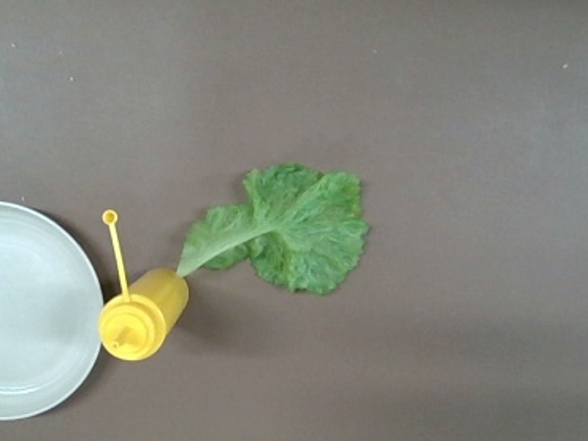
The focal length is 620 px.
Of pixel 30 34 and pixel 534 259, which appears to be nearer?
pixel 30 34

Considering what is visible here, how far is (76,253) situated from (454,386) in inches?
14.40

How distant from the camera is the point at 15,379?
0.543m

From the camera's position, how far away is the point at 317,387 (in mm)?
568

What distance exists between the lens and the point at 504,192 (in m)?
0.567

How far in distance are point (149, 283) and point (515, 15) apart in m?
0.388

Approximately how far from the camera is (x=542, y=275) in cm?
57.3

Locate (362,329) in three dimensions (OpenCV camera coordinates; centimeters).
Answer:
(6.2, 10.1, 56.7)

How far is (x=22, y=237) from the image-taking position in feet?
1.752

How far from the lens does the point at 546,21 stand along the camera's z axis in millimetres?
559

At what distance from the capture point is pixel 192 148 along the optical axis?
1.799 feet

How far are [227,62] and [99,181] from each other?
0.509 ft

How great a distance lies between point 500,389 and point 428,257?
143mm

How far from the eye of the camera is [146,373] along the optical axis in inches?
21.97

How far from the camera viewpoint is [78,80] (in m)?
0.539

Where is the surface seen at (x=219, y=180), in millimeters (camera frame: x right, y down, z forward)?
(-68, -36, 552)

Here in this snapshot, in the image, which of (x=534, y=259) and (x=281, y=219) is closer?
(x=281, y=219)

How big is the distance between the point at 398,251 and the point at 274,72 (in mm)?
194

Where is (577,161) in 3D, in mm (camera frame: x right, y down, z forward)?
(251, -52, 569)

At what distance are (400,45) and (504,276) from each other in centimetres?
22.8
